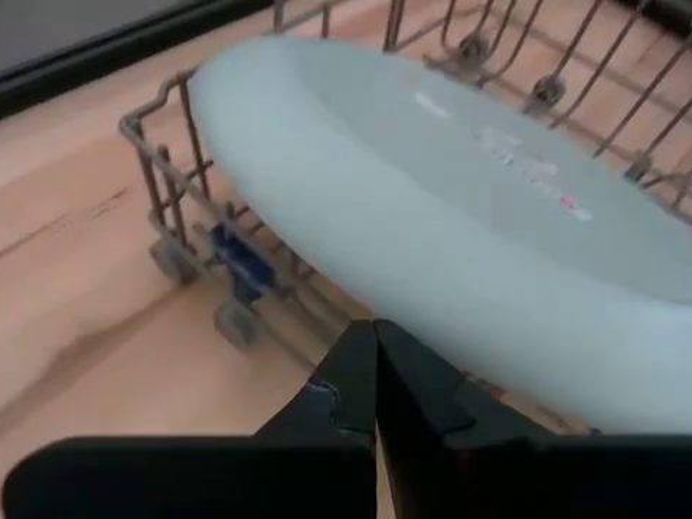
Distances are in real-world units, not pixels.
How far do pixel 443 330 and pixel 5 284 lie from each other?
0.260 m

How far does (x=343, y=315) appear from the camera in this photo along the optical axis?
273 mm

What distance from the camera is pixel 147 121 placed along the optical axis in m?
0.339

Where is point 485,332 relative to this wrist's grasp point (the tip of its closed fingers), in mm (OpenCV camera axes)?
(26, -3, 1)

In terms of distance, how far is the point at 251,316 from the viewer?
10.31 inches

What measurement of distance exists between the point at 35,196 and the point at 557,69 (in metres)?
0.437

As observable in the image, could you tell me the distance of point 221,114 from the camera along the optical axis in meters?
0.133

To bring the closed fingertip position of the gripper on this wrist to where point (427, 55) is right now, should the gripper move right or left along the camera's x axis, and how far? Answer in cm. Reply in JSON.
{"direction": "right", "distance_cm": 7.0}

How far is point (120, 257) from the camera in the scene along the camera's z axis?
27.9 centimetres

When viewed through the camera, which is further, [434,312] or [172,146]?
[172,146]

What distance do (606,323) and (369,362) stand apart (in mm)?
66

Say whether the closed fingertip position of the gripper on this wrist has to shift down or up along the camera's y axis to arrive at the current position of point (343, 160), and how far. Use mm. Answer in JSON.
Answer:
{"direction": "up", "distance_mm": 46}

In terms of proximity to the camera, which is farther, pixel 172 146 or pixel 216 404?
pixel 172 146

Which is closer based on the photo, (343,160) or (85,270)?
(343,160)

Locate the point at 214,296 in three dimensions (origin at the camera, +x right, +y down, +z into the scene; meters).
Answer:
(-0.080, 0.022, 0.279)

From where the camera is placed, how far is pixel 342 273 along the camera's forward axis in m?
0.119

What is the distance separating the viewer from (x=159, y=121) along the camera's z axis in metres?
0.342

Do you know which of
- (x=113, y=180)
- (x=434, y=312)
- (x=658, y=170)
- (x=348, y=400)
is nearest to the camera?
(x=348, y=400)

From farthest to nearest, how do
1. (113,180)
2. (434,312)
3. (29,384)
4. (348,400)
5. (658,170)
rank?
1. (658,170)
2. (113,180)
3. (29,384)
4. (434,312)
5. (348,400)

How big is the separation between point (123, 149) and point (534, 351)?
12.07 inches

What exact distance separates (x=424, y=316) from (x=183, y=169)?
0.853 ft

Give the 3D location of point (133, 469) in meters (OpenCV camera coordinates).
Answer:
(-0.016, 0.016, 0.034)

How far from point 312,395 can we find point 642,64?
59.1cm

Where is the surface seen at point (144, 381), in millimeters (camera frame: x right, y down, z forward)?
(-108, 65, 246)

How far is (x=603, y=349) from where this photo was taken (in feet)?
0.364

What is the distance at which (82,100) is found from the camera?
0.337 m

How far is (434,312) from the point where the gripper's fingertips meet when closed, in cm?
1.6
